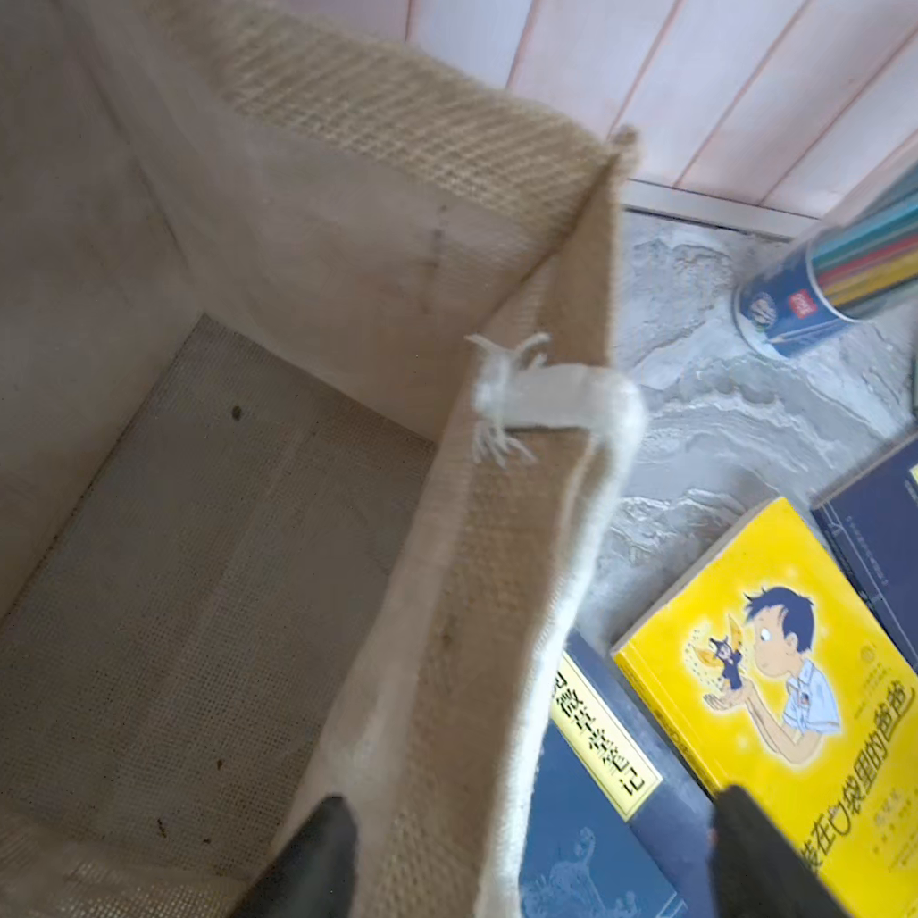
**To back off from the navy book @ x=616, y=899, should the gripper head left or right in the camera's view?
[1] right
[2] left**
2

**If a strip of tape covers one side edge of the picture far enough to hide the navy book @ x=616, y=899 but not the bright yellow cartoon book @ x=795, y=710, which edge is it on: left or right?
[1] right
[2] left**
2

